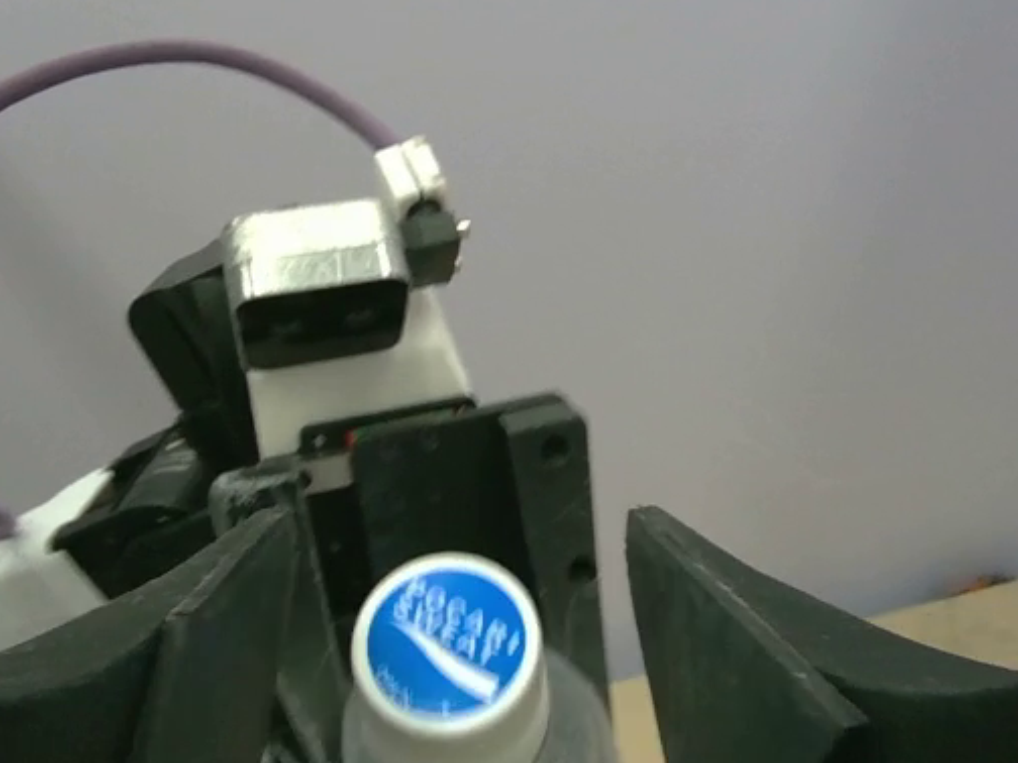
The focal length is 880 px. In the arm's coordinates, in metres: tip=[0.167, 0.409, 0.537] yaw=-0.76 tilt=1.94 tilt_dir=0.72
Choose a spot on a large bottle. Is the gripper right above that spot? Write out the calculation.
Large bottle: at (473, 709)
Where the gripper would land: (465, 546)
Error right in the image ≈ -0.001 m
Error up in the image ≈ -0.026 m
Image right, in the arm's axes = (cos(yaw), sin(yaw)) = (cos(-0.76), sin(-0.76)) = (0.725, -0.689)
Image up, in the arm's axes = (-sin(yaw), cos(yaw)) = (0.689, 0.725)
Move = error right × image right + error up × image up = -0.001 × (0.725, -0.689) + (-0.026) × (0.689, 0.725) = (-0.019, -0.018) m
Target = tip + move = (0.167, 0.409) + (-0.019, -0.018) = (0.148, 0.391) m
Distance to move = √((-0.019)² + (-0.018)²) = 0.026 m
Lined up (within 0.02 m)? 0.026 ≥ 0.02, so no
